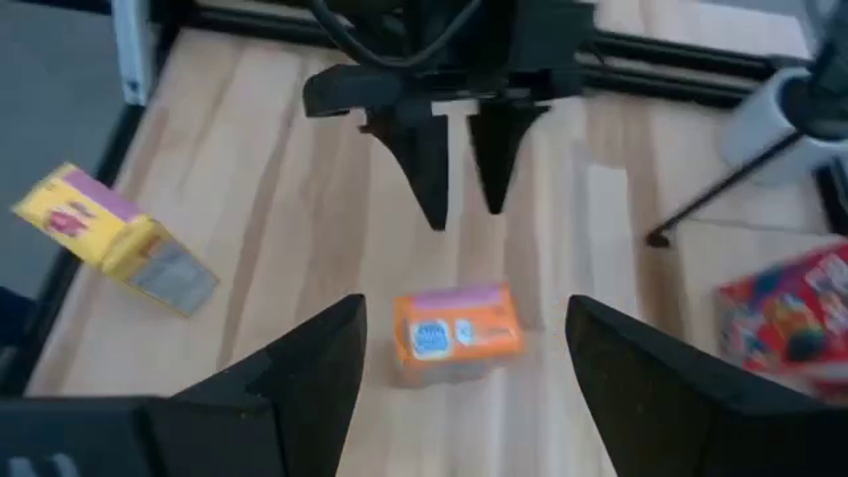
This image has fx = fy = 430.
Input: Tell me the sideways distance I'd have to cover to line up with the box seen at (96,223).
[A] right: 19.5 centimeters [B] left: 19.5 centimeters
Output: B
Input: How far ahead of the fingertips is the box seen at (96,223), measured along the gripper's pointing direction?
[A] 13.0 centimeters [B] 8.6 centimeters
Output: A
